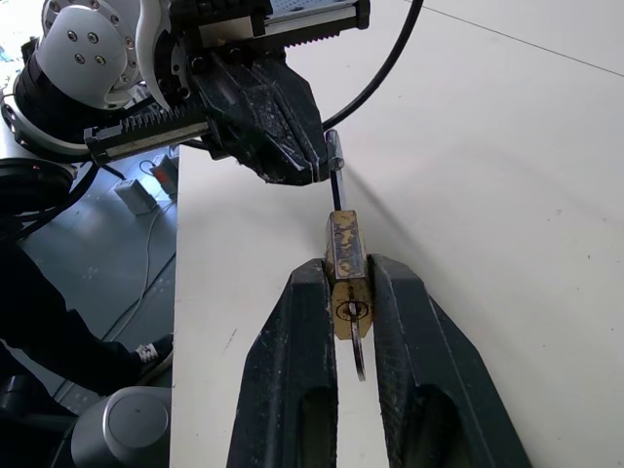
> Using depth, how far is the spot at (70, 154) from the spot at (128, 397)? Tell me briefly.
Roughly 9.1 inches.
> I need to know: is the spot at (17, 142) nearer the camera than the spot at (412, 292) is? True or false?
False.
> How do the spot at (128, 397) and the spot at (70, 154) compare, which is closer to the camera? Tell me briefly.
The spot at (70, 154) sits closer.
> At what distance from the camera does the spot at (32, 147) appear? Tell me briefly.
The depth is 9.9 inches.
